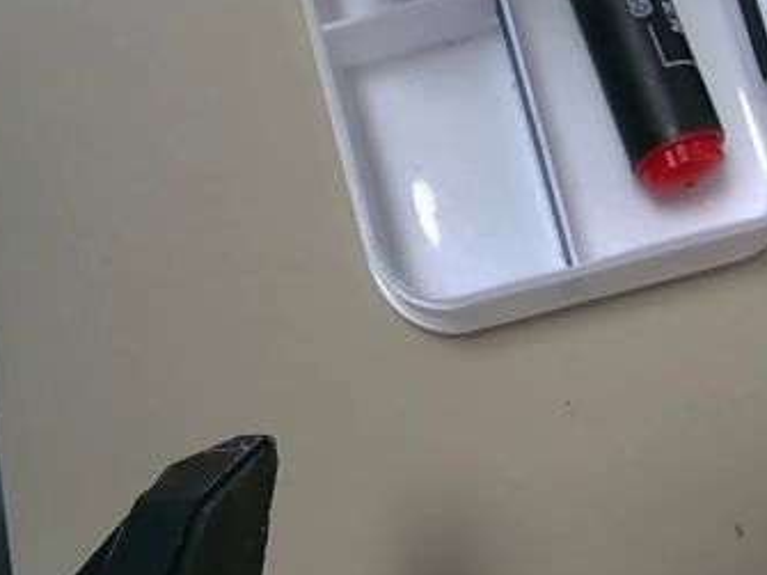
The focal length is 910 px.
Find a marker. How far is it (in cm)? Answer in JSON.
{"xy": [665, 113], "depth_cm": 17.2}
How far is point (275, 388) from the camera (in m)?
0.185
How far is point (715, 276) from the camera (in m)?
0.184
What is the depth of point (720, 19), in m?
0.182
